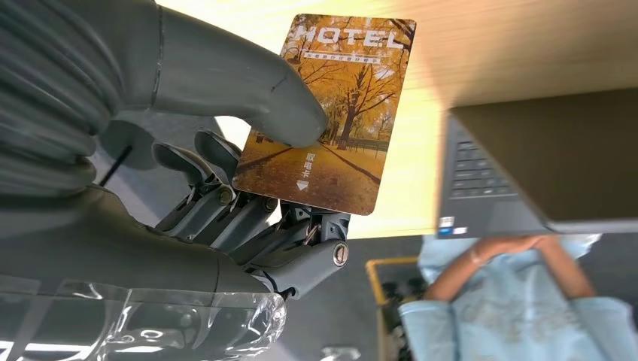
<question>How far from the camera would you say the surface at (531, 64) is? Roughly is fine.</question>
<answer>~34 centimeters</answer>
<question>How far from the camera would you say the surface at (555, 224) is? Roughly is fine.</question>
<answer>~16 centimeters</answer>
<question>How far from the camera would you say the surface at (442, 22) is? Roughly is fine.</question>
<answer>~32 centimeters</answer>
<question>How far from the camera would you say the surface at (277, 30) is? Roughly is fine.</question>
<answer>~34 centimeters</answer>
<question>How far from the camera would you say the surface at (435, 34) is? Roughly is fine.</question>
<answer>~33 centimeters</answer>
<question>How far from the camera would you say the surface at (478, 292) is? Roughly is fine.</question>
<answer>~72 centimeters</answer>
<question>Length of the straight line joining the surface at (499, 342) and the surface at (555, 224)? Roughly is fine.</question>
<answer>~61 centimeters</answer>
